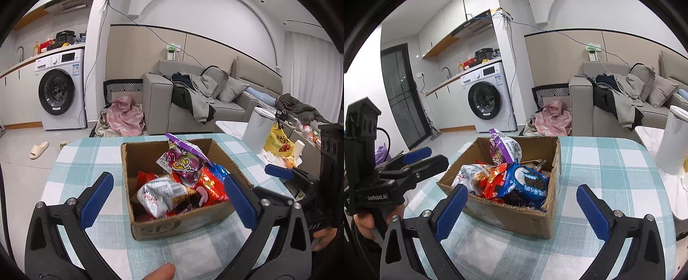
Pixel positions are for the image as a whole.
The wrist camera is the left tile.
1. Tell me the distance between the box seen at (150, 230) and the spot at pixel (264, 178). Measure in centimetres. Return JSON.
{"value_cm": 39.1}
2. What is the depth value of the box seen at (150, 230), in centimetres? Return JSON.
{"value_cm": 13.9}
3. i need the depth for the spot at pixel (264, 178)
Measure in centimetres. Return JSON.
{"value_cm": 33.4}
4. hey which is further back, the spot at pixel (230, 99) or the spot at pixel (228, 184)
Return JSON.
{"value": "spot at pixel (230, 99)"}
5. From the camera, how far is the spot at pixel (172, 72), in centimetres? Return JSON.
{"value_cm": 158.1}
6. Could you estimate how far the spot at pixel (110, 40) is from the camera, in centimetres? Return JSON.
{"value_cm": 126.3}
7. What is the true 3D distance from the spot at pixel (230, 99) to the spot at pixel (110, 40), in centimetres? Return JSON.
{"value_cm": 173.0}
